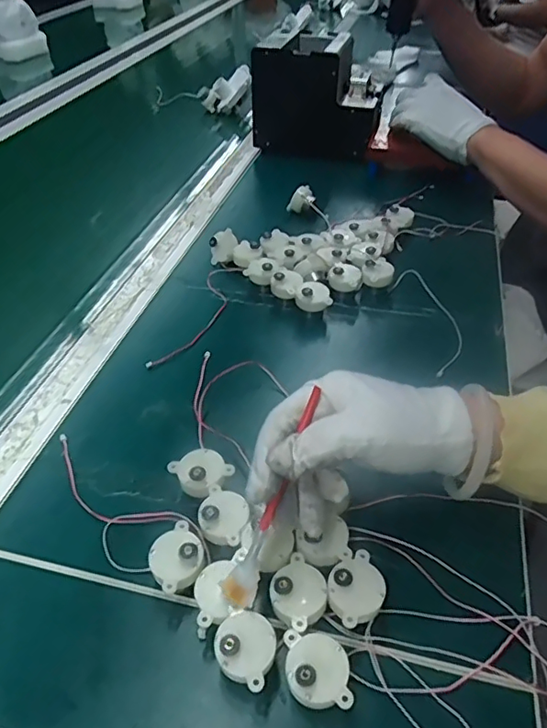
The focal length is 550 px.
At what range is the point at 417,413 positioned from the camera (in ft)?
1.005

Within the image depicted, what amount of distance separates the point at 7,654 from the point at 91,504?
0.327 ft

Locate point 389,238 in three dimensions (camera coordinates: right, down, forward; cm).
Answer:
(12.5, -13.5, 59.2)

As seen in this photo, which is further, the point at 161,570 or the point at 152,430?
the point at 152,430

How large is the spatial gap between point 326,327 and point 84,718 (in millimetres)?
369

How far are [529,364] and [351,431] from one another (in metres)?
0.560

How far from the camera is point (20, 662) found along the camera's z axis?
30.7 centimetres

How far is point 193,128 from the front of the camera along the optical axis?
1.008 m

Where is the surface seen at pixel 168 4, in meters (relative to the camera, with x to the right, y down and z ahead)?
(-0.393, -1.349, 2.056)

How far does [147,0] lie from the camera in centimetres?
206.9

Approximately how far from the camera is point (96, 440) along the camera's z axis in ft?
1.398

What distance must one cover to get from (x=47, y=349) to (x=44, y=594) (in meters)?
0.232

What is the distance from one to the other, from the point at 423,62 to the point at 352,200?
1.783ft

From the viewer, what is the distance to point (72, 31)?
67.04 inches

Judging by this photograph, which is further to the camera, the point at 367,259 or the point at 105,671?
the point at 367,259

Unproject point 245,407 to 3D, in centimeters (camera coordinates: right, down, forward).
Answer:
(-2.3, 3.6, 45.4)

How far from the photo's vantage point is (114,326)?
0.531m

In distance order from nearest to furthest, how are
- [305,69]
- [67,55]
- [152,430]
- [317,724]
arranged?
1. [317,724]
2. [152,430]
3. [305,69]
4. [67,55]

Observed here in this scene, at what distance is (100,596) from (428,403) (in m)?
0.228

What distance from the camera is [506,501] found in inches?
14.46

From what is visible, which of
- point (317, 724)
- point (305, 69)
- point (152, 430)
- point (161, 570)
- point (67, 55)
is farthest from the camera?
point (67, 55)

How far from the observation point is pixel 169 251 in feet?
2.062

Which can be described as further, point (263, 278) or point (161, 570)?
point (263, 278)
